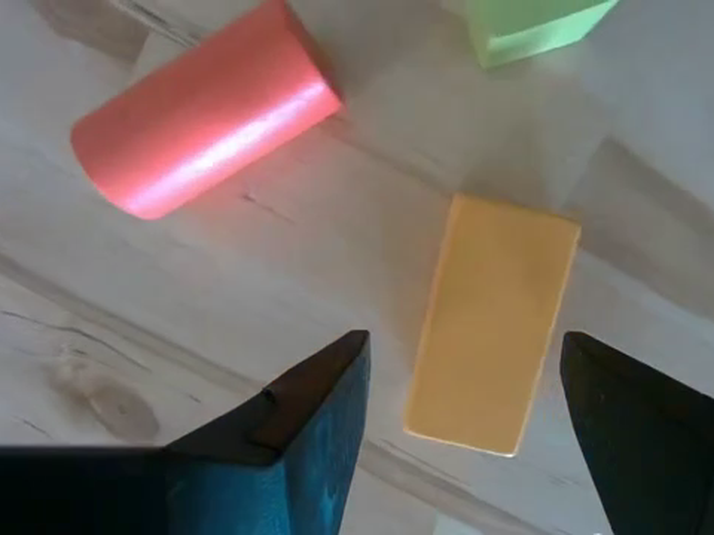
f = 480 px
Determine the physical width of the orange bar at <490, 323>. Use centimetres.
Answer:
approximately 3.1 cm
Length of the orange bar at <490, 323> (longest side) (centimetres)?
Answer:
approximately 6.0 cm
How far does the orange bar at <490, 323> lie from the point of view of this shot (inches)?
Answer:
approximately 4.5 in
